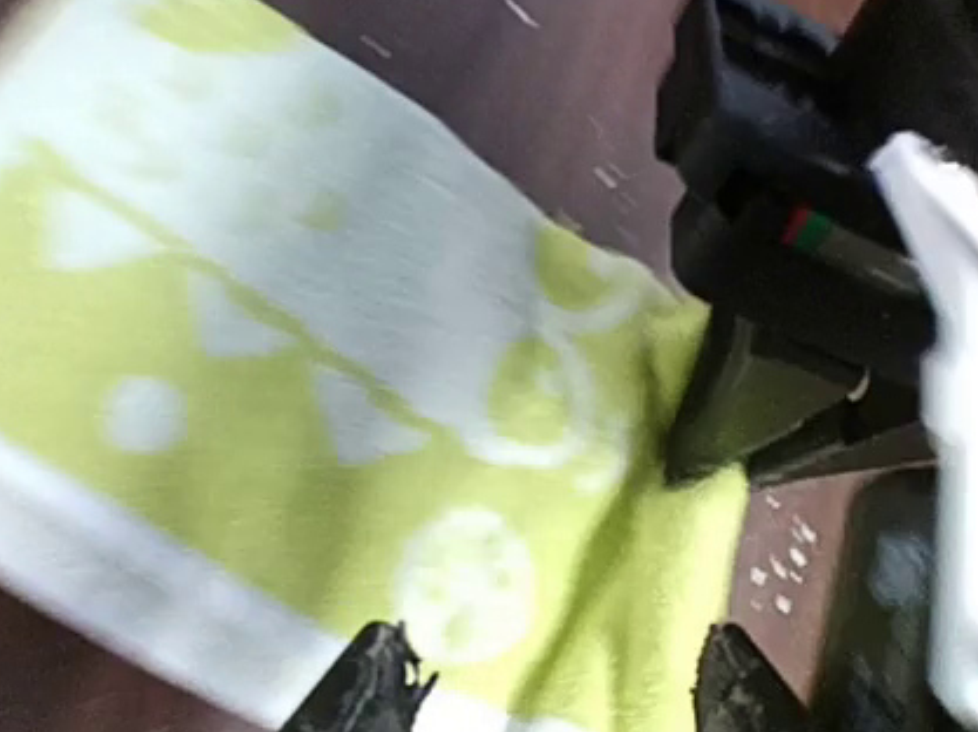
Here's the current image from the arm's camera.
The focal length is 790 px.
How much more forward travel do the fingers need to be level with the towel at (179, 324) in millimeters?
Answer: Around 61mm to go.
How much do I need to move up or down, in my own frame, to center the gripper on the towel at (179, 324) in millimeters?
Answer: Should be 15mm up.
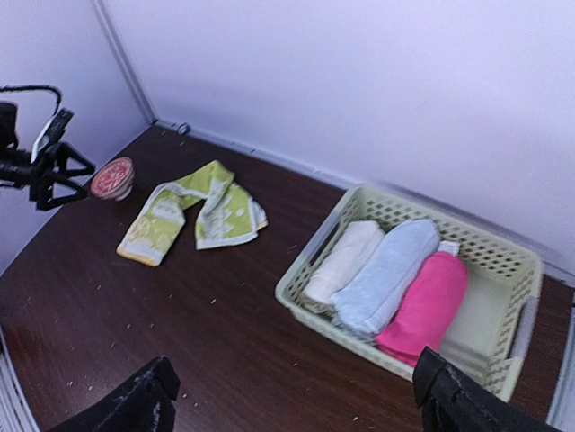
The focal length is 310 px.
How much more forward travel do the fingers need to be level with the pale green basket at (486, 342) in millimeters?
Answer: Around 170mm to go.
